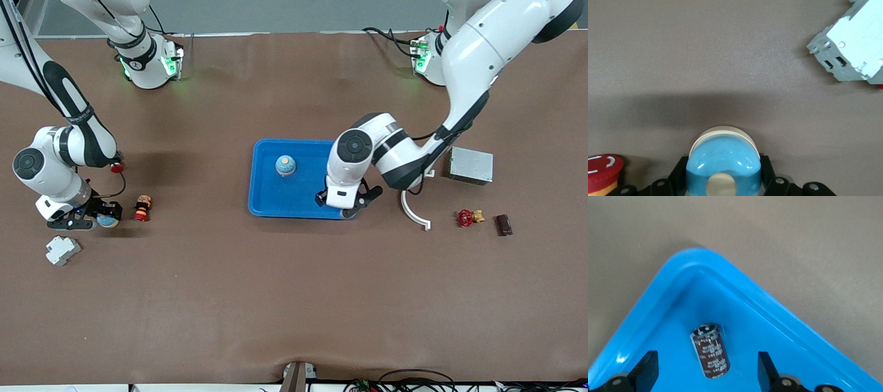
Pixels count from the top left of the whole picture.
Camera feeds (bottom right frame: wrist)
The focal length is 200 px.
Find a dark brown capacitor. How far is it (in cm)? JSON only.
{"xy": [710, 351], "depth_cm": 18.8}
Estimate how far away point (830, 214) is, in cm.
18.4
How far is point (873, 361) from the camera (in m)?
0.215
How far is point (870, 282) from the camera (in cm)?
19.6
